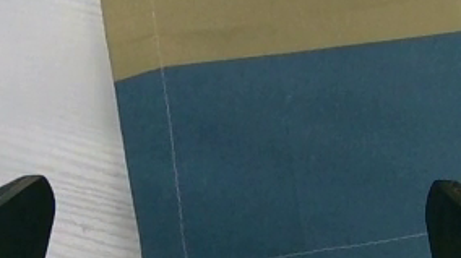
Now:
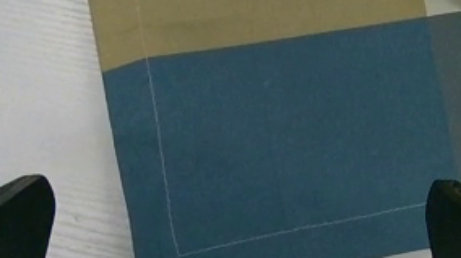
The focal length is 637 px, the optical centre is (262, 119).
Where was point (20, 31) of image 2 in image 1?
[28, 33]
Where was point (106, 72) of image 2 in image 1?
[118, 81]
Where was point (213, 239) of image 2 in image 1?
[226, 257]
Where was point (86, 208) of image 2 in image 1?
[94, 219]
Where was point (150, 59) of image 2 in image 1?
[165, 67]
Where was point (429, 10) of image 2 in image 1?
out of view
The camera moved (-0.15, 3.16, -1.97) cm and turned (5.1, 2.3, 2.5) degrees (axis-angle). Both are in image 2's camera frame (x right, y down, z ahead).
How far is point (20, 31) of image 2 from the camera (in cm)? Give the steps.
Same point in image 1: (28, 33)
Lens distortion: small
Without the rotation = (28, 33) rotated by (-5.1, -2.3, -2.5) degrees = (-2, 100)
Shift in y = 100 − 31 = 69 px
Pixels from centre = 100 − 119 = -19 px
Depth = (focal length × move down − pixels from centre × move ahead) ÷ shift = (637 × 3.16 − (-19) × (-1.97)) ÷ 69 = (2012.92 − 37.43) ÷ 69 = 1975.49 ÷ 69 = 28.6 cm
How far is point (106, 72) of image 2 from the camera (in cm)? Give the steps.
Same point in image 1: (118, 81)
Lens distortion: small
Without the rotation = (118, 81) rotated by (-5.1, -2.3, -2.5) degrees = (91, 145)
Shift in y = 145 − 72 = 73 px
Pixels from centre = 145 − 119 = 26 px
Depth = (focal length × move down − pixels from centre × move ahead) ÷ shift = (637 × 3.16 − 26 × (-1.97)) ÷ 73 = (2012.92 − (-51.22)) ÷ 73 = 2064.14 ÷ 73 = 28.3 cm
